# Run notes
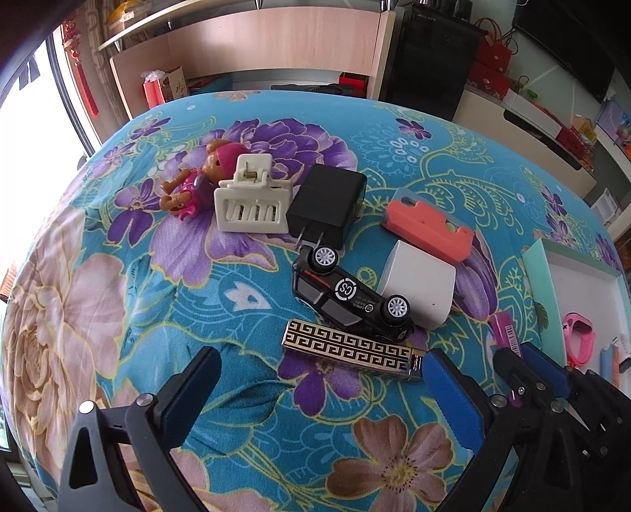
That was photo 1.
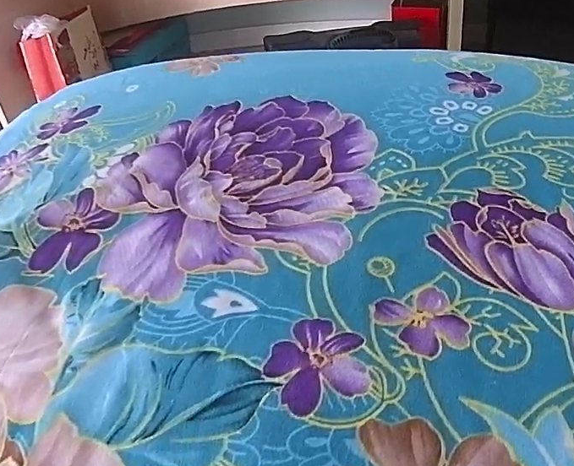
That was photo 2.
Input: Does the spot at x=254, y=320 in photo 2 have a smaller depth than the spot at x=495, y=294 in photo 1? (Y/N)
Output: N.
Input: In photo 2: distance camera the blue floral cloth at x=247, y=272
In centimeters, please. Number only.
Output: 26.8
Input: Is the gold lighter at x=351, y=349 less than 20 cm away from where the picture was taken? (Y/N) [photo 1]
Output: Y.
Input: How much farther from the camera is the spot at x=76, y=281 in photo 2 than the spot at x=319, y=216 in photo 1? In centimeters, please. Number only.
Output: 15.1
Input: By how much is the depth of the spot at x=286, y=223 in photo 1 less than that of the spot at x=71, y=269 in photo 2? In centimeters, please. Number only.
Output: 14.6
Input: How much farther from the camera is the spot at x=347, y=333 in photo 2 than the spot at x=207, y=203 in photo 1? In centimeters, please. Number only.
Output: 5.9
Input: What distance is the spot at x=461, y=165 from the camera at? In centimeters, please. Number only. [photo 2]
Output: 31.2
